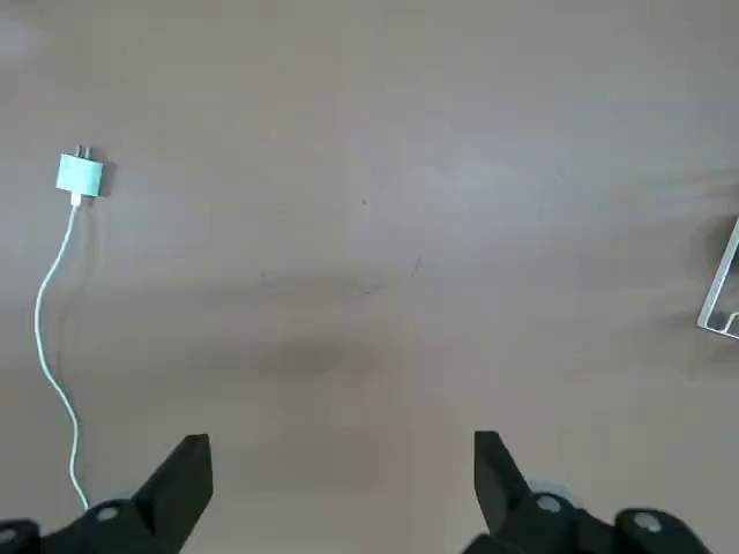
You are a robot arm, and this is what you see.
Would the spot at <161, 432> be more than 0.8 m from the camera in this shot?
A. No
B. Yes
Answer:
A. No
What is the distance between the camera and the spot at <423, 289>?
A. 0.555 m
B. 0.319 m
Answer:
A. 0.555 m
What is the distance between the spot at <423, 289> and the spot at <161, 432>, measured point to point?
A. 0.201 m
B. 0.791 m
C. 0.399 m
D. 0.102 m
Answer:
C. 0.399 m
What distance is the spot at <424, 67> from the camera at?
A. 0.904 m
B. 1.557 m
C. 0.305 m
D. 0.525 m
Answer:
D. 0.525 m
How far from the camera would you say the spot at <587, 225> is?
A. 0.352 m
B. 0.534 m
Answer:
B. 0.534 m
